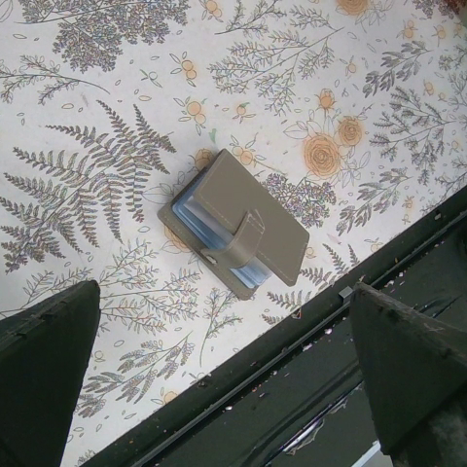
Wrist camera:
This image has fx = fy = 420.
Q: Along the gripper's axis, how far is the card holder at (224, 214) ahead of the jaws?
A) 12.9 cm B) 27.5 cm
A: A) 12.9 cm
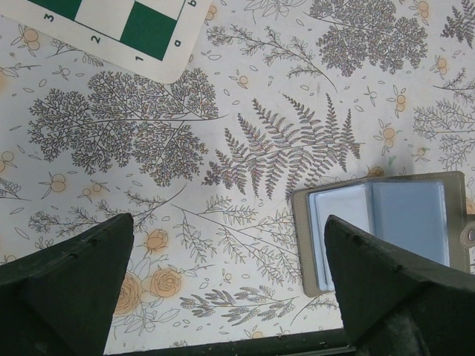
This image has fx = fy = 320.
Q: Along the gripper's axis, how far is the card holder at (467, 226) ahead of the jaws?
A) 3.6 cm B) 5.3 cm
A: B) 5.3 cm
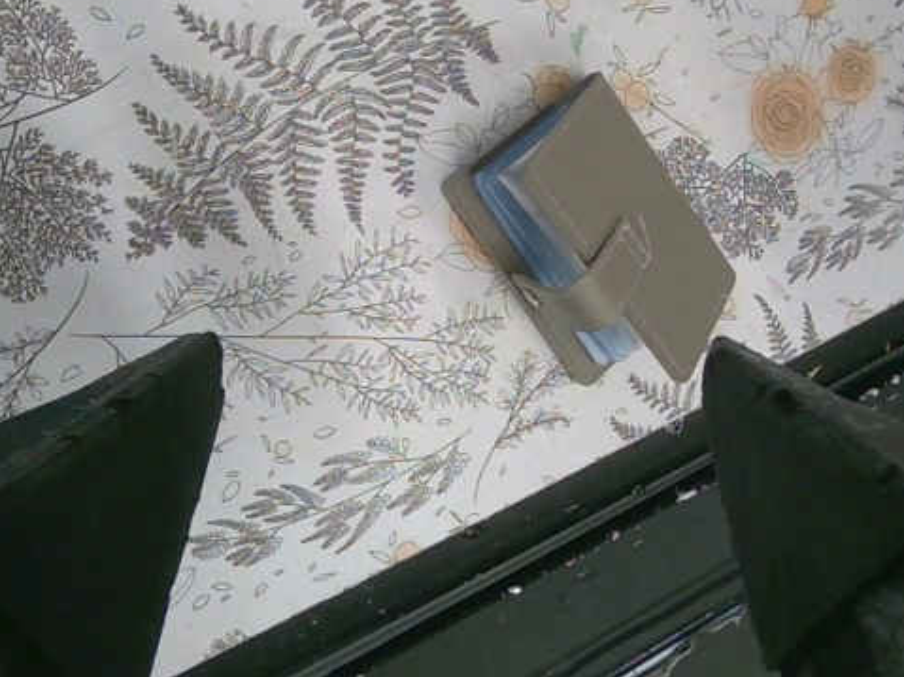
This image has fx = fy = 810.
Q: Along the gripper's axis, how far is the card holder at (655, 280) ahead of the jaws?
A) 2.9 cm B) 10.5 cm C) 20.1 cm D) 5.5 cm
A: B) 10.5 cm
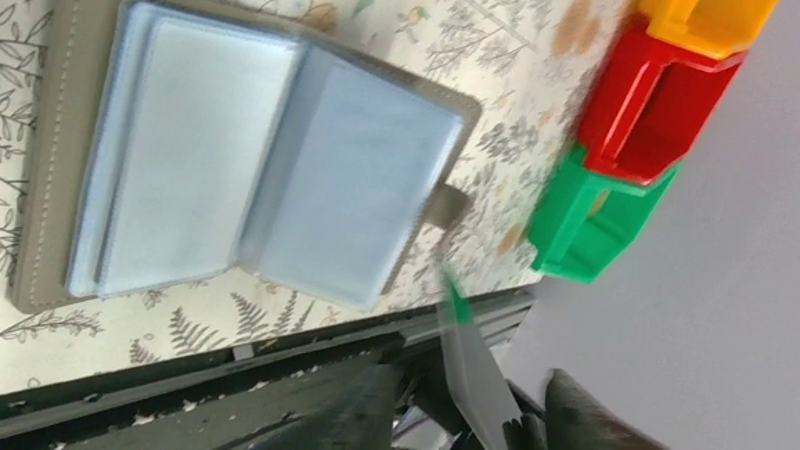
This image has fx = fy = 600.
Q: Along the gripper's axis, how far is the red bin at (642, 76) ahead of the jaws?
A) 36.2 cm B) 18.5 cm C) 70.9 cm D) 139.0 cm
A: A) 36.2 cm
